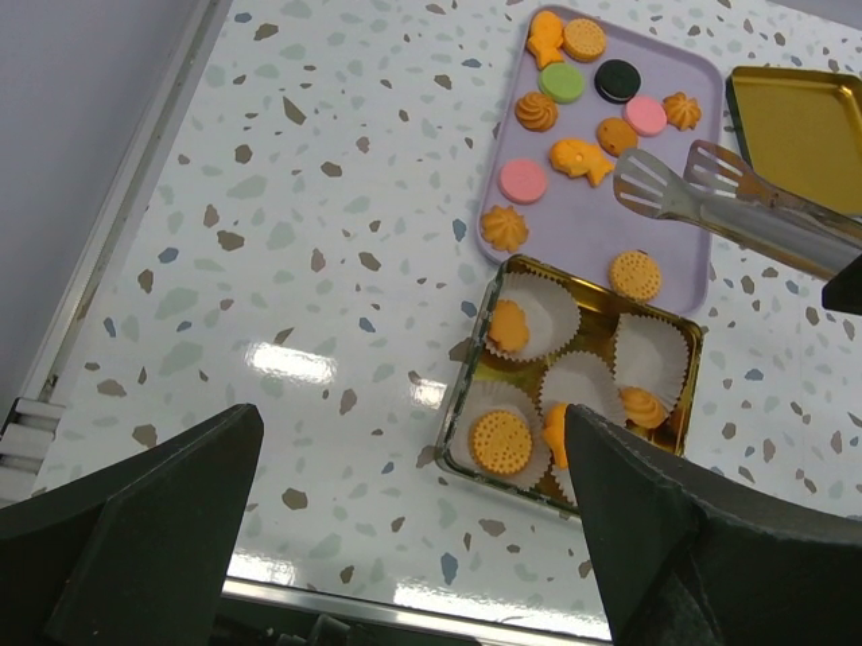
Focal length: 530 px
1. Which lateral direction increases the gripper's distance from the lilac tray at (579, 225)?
left
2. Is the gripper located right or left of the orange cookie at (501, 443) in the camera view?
left
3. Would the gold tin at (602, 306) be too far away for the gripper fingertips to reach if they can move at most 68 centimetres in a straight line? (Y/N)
N
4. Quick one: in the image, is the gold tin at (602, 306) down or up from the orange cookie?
up
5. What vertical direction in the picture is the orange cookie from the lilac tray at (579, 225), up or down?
down
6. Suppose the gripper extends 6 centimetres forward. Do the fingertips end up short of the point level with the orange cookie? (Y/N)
Y
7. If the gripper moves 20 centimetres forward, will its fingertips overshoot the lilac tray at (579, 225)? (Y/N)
N
